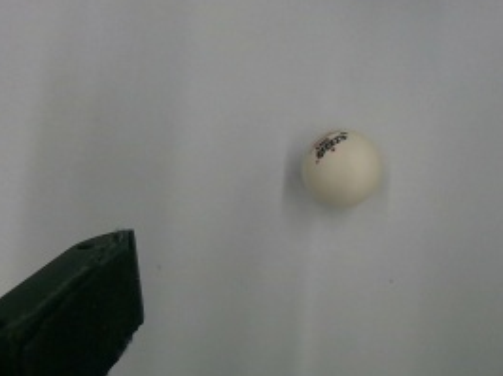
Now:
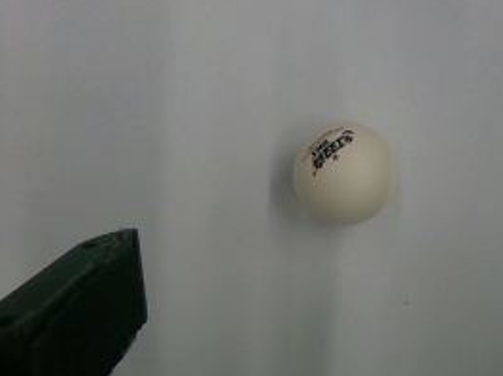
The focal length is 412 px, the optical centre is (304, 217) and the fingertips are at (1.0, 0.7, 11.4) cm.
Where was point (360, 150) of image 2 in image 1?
[353, 146]
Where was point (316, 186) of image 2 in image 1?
[318, 171]
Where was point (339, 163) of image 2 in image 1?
[337, 154]
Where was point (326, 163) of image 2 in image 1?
[326, 154]
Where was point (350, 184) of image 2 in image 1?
[347, 170]
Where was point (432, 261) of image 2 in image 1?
[416, 248]
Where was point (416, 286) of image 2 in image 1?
[404, 268]
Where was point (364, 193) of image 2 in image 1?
[355, 178]
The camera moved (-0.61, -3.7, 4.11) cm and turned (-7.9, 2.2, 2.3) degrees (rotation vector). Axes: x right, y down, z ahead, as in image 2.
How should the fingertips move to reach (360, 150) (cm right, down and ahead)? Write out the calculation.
In image 1: (353, 146)
Lens distortion: small
Without the rotation = (353, 146) rotated by (7.9, -2.2, -2.3) degrees = (334, 84)
Disparity in y = 84 - 150 = -66 px
Pixels from centre = 84 - 217 = -133 px
Depth = (focal length · move down - pixels from centre · move ahead) / disparity = (412 · (-3.7) - (-133) · 4.11) / (-66) = (-1524.4 - (-546.63)) / (-66) = -977.77 / (-66) = 14.8 cm
Right of the camera = (x - centre x) · depth / focal length = (360 - 304) · 14.8 / 412 = 2.0 cm
Down from the camera = (y - centre y) · depth / focal length = (150 - 217) · 14.8 / 412 = -2.4 cm
From the fingertips = (right, down, depth) - fingertips = (2.0, -2.4, 14.8) - (1.0, 0.7, 11.4) = (1.0, -3.1, 3.4) cm
Would closing now pinch that exact spot? no
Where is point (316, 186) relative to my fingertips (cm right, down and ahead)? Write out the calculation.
In image 1: (318, 171)
Lens distortion: small
Without the rotation = (318, 171) rotated by (7.9, -2.2, -2.3) degrees = (299, 112)
Disparity in y = 112 - 186 = -74 px
Pixels from centre = 112 - 217 = -105 px
Depth = (focal length · move down - pixels from centre · move ahead) / disparity = (412 · (-3.7) - (-105) · 4.11) / (-74) = (-1524.4 - (-431.55)) / (-74) = -1092.85 / (-74) = 14.8 cm
Right of the camera = (x - centre x) · depth / focal length = (316 - 304) · 14.8 / 412 = 0.4 cm
Down from the camera = (y - centre y) · depth / focal length = (186 - 217) · 14.8 / 412 = -1.1 cm
From the fingertips = (right, down, depth) - fingertips = (0.4, -1.1, 14.8) - (1.0, 0.7, 11.4) = (-0.6, -1.8, 3.4) cm
Would closing now pinch that exact spot? no
